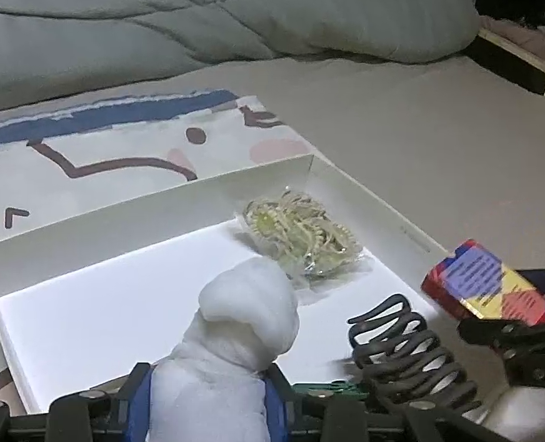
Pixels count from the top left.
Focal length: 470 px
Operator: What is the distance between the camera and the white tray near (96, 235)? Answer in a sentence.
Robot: The distance from the camera to the white tray near (96, 235) is 331 mm.
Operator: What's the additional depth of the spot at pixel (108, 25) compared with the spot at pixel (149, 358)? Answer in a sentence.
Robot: Taking the spot at pixel (149, 358) as the reference, the spot at pixel (108, 25) is farther away by 319 mm.
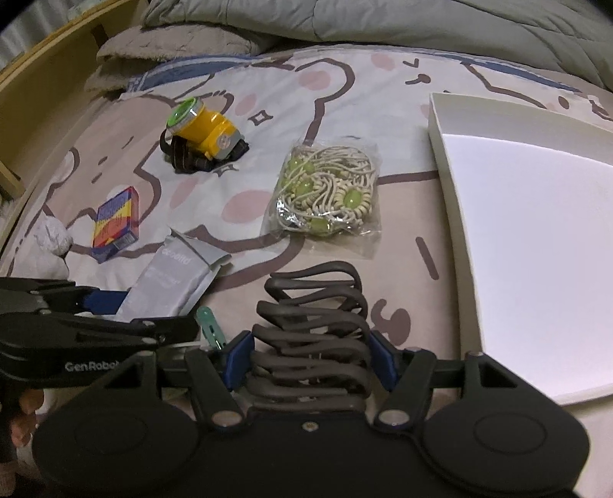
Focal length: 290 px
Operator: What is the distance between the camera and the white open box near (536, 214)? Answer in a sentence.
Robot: The distance from the camera to the white open box near (536, 214) is 190 mm.
